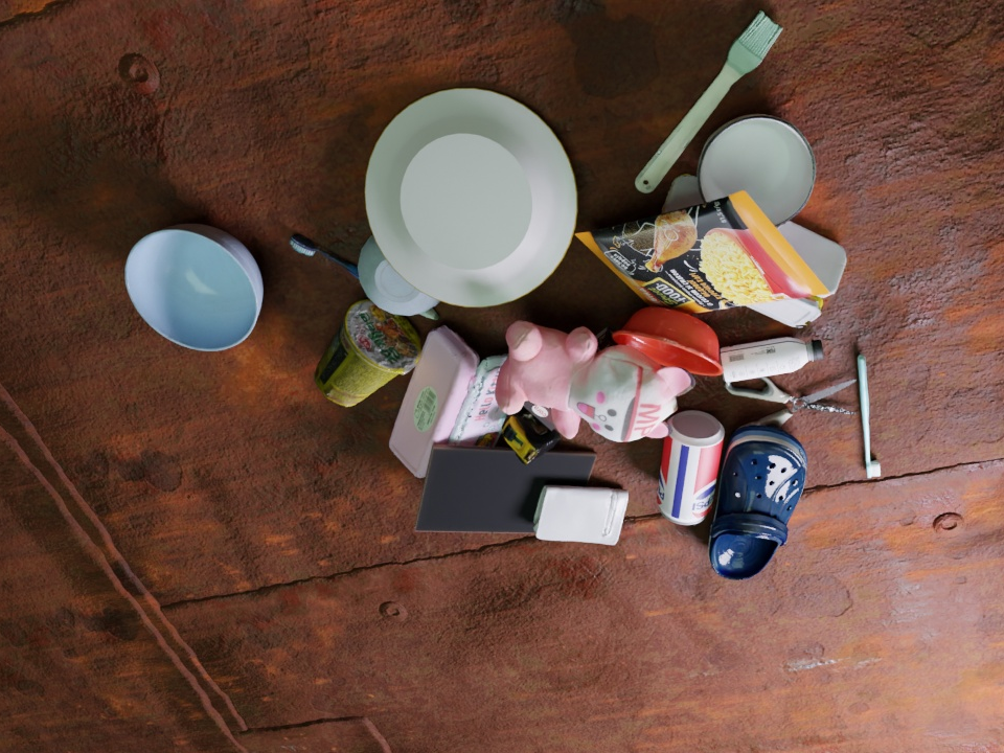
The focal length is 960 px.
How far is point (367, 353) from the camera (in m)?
1.075
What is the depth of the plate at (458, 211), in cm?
100.7
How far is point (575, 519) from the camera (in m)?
1.231
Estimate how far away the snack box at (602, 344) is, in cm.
114.5
